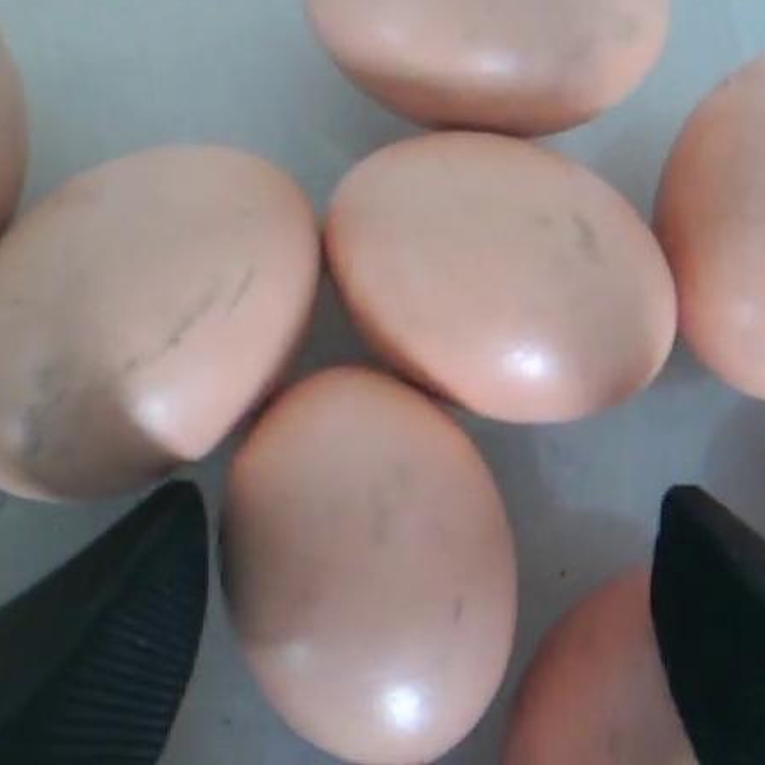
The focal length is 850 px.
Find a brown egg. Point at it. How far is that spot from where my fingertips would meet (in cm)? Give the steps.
Where the fingertips would meet: at (445, 542), depth ≈ 12.0 cm
Brown egg: at (369, 540), depth ≈ 10.8 cm
Forward = object depth − fingertip depth = 10.8 − 12.0 = -1.2 cm
Right of the fingertips ≈ -1.0 cm
Down from the fingertips ≈ -0.4 cm
Total distance = √(forward² + right² + down²) = √((-1.2)² + (-1.0)² + (-0.4)²) = 1.6 cm
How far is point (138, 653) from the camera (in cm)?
8.7
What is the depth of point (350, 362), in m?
0.15
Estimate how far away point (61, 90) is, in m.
0.15
